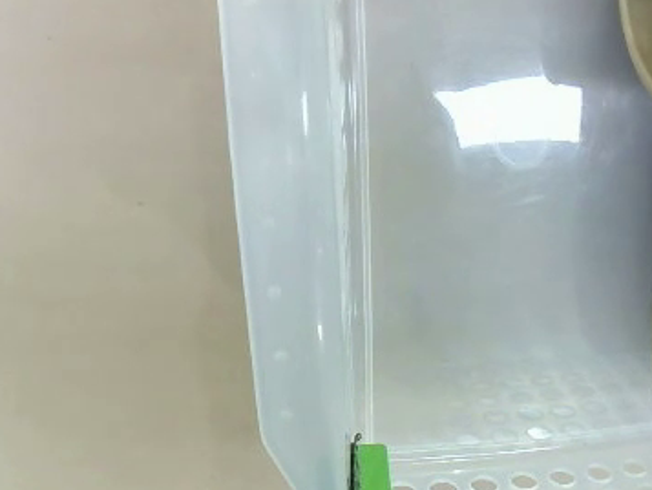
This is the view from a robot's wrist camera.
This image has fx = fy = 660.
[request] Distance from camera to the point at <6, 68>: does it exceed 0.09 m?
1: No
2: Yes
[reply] 2: Yes
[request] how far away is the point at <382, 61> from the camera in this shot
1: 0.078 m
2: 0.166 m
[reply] 2: 0.166 m
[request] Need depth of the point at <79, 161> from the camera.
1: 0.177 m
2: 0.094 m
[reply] 1: 0.177 m
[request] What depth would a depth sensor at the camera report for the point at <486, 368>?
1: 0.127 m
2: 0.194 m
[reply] 2: 0.194 m
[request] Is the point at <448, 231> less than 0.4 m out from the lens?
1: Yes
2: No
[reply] 1: Yes
